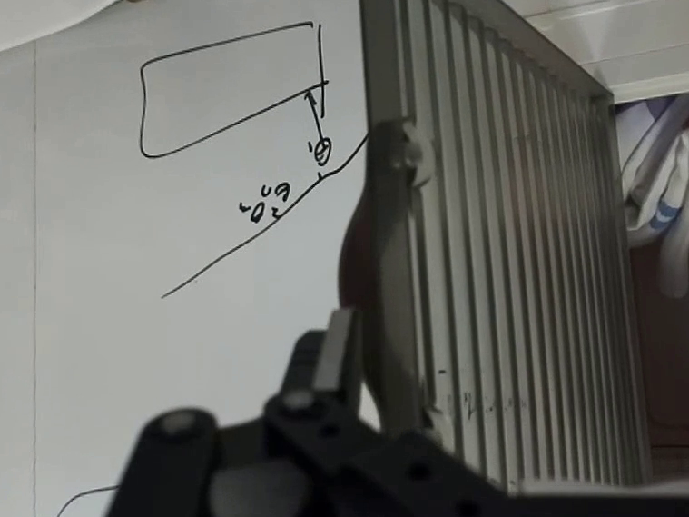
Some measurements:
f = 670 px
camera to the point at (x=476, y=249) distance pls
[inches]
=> 8.7 inches
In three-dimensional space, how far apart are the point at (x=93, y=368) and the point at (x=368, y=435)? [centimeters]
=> 81.6 centimeters
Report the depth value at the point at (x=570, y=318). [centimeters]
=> 28.0 centimeters
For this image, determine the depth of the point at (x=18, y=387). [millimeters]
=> 916 millimeters
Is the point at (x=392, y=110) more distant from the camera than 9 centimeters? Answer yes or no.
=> Yes
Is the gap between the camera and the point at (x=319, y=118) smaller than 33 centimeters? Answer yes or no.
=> No
